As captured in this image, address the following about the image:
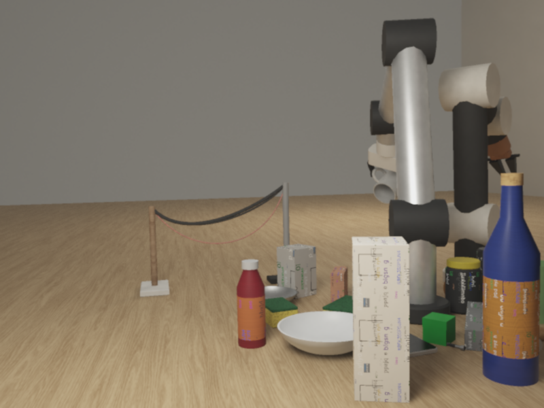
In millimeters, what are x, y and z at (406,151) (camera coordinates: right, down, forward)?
(279, -109, 1059)

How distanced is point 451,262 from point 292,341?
42.9 cm

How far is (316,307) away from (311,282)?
11.0cm

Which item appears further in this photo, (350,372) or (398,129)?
(398,129)

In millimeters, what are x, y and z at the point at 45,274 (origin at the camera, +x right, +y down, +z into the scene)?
(-706, 220, 1595)

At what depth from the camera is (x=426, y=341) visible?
891 mm

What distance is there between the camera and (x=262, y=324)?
0.91m

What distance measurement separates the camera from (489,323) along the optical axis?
2.436 ft

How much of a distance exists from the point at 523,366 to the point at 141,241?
1.81 m

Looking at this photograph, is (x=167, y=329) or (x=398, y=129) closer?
(x=167, y=329)

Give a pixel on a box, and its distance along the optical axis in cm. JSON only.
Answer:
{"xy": [381, 319], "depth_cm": 67.7}

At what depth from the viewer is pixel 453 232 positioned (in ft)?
4.34

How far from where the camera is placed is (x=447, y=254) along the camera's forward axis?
1781 millimetres

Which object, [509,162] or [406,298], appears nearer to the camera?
[406,298]

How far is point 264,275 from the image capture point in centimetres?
151.2

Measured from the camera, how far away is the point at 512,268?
28.12 inches

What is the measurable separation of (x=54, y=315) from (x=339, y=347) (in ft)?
2.21

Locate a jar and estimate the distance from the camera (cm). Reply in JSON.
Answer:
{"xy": [463, 283], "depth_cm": 106.0}

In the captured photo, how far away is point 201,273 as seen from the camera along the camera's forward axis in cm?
155.2
